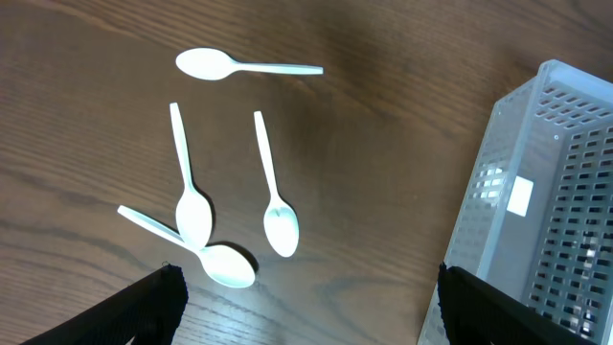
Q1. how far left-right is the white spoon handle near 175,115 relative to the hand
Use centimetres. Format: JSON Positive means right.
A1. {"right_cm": -15.5}

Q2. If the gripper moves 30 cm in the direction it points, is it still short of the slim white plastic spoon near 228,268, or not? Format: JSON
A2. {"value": false}

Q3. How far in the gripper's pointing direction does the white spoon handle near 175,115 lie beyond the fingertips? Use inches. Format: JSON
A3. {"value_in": 11.0}

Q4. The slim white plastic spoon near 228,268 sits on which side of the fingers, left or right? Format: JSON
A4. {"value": "left"}

